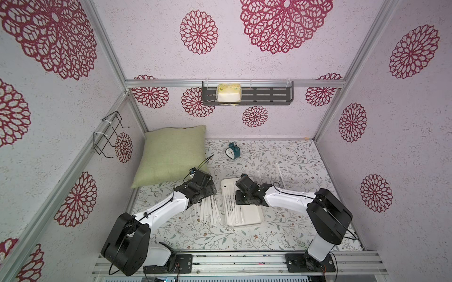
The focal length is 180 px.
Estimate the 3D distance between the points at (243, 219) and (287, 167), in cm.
44.9
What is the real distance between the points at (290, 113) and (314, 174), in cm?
41.7
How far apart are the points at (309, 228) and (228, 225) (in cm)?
39.4
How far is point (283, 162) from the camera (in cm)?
112.2
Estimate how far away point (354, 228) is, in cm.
90.2
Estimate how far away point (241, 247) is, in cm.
80.1
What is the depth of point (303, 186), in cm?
100.7
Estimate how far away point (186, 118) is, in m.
1.154
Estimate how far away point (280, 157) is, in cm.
114.1
